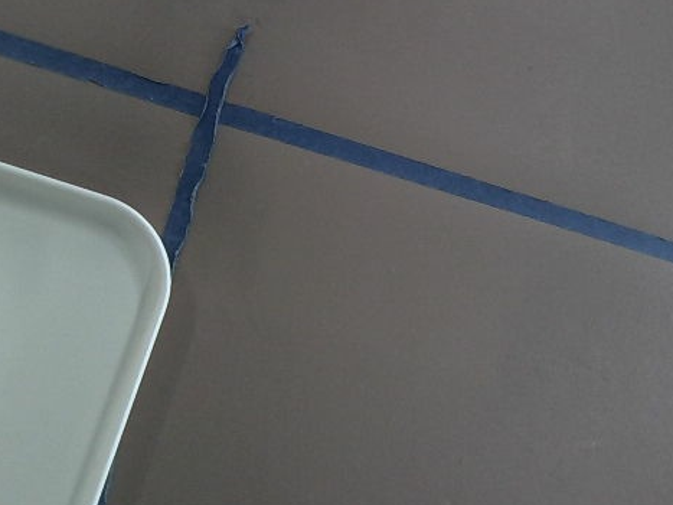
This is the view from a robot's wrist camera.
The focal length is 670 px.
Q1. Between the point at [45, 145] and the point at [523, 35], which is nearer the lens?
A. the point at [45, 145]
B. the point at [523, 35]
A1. A. the point at [45, 145]

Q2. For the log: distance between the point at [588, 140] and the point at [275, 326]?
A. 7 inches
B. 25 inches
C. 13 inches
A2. A. 7 inches

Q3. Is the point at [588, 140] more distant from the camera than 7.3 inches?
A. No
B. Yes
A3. B. Yes

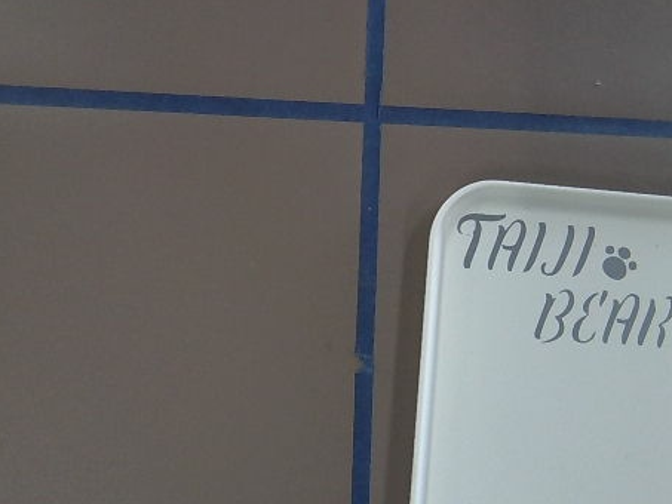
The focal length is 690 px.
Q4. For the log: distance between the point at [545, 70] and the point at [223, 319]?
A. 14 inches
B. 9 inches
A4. B. 9 inches

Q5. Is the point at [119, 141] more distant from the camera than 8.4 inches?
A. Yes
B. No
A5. A. Yes

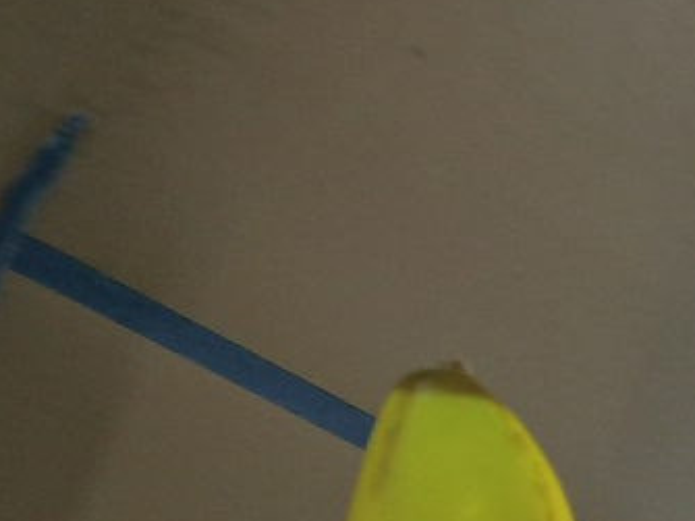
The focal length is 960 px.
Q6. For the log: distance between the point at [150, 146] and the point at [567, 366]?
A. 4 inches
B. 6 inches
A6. B. 6 inches

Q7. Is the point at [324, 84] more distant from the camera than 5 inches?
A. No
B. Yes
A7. B. Yes

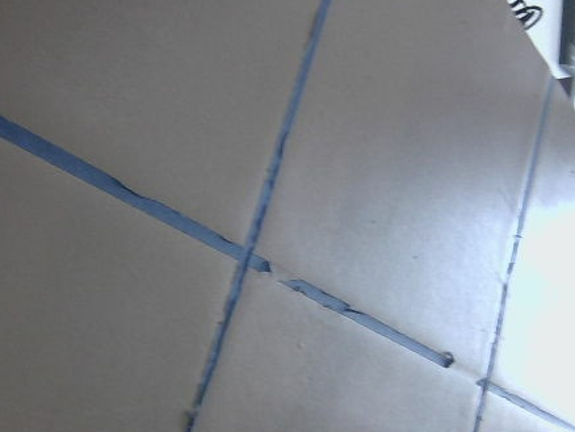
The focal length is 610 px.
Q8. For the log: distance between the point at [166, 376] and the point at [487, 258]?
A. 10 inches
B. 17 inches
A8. B. 17 inches

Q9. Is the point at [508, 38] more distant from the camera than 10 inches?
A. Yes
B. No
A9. A. Yes

